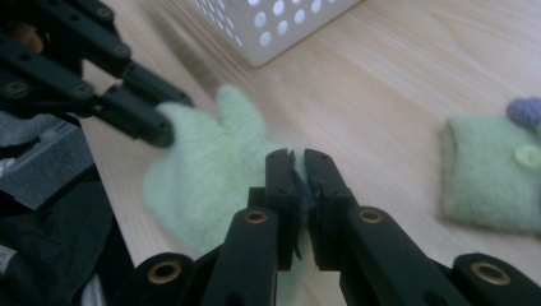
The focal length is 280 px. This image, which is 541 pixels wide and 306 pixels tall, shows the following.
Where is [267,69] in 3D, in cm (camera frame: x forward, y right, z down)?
(21.0, -0.2, -6.3)

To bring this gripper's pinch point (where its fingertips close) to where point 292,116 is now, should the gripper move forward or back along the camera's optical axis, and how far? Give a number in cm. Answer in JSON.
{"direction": "forward", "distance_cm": 7.2}

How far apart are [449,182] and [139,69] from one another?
167 mm

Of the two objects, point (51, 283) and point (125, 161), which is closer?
point (125, 161)

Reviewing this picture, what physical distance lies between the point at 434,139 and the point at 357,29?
0.104 metres

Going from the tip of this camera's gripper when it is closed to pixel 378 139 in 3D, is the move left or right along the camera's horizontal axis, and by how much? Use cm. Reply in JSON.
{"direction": "right", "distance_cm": 5.4}

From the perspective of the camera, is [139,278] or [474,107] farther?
[474,107]

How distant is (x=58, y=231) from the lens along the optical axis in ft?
0.960

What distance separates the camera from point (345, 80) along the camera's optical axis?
0.616 ft

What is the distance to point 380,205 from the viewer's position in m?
0.144

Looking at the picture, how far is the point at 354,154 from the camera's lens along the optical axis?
0.161 meters

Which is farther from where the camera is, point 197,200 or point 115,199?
point 115,199

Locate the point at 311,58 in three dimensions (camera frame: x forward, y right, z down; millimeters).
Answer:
(205, 31, -70)

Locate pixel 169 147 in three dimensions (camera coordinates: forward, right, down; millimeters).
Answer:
(140, -51, -3)

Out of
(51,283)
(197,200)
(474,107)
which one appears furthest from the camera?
(51,283)

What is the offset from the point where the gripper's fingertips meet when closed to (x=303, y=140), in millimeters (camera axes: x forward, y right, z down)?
(61, 12, -14)

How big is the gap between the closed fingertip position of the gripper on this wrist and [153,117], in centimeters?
6.9

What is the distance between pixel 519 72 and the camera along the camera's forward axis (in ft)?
0.528

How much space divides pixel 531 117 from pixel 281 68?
0.478 ft

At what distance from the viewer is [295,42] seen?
0.212 meters

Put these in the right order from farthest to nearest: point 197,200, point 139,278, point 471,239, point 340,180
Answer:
point 471,239 → point 197,200 → point 340,180 → point 139,278

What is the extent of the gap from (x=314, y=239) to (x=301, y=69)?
0.148 m

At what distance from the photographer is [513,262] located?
0.393ft

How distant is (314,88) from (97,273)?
25.2 centimetres

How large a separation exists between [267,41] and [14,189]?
1319mm

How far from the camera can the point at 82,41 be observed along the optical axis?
137mm

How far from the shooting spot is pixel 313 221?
0.083 metres
